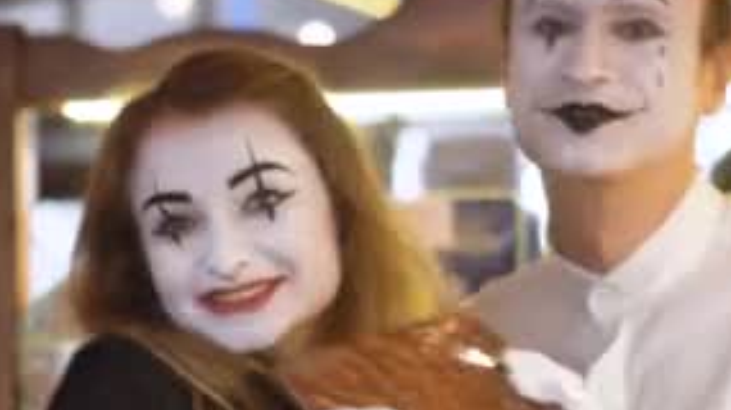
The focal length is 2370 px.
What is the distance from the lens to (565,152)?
5.40 ft

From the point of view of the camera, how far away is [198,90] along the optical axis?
1603 mm

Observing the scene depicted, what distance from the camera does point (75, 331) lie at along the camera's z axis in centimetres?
166

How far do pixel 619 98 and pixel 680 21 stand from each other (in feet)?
0.24

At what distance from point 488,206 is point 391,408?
130 centimetres

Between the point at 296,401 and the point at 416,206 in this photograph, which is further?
the point at 416,206

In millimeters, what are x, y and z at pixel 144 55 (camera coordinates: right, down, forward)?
(-256, -174, 2753)

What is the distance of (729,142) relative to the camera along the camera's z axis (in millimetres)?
2736

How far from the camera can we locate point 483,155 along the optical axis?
9.59ft

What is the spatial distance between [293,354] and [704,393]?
282 millimetres

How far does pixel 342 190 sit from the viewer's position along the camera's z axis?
1615 mm

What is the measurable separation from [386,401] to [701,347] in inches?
10.5

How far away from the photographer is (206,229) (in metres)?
1.58

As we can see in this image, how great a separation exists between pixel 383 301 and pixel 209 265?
13cm

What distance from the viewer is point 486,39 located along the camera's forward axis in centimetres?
280

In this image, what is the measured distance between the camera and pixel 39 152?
113 inches

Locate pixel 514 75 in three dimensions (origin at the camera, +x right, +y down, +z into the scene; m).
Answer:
(0.10, -0.09, 1.68)

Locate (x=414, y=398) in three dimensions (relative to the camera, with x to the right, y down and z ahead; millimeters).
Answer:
(31, 122, 1496)

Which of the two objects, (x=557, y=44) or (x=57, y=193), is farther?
(x=57, y=193)

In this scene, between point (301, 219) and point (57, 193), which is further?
point (57, 193)

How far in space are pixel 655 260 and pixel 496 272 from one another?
1.07m
